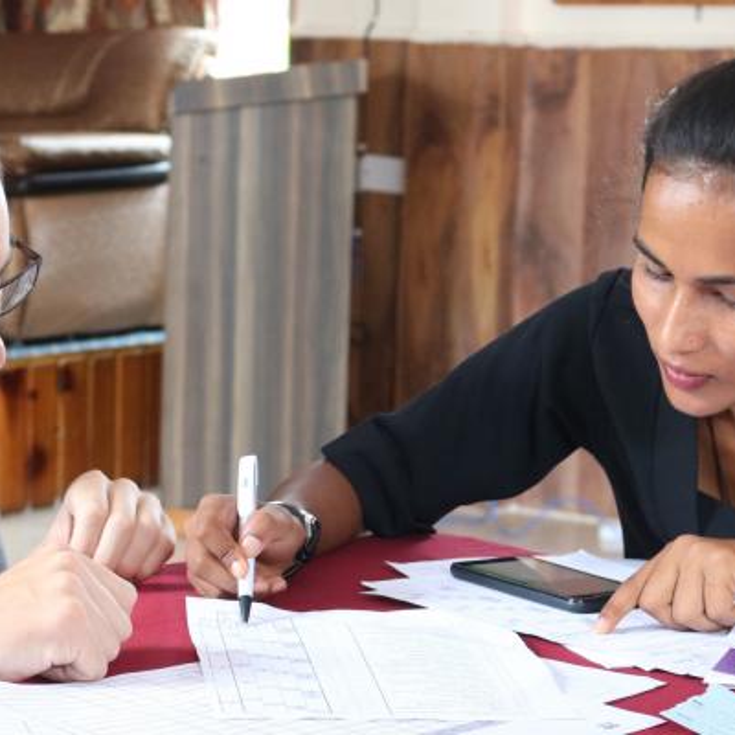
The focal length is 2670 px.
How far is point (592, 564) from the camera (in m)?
1.534
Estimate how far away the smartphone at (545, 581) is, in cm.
147.3
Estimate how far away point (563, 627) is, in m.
1.405
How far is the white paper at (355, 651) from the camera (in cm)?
130.8
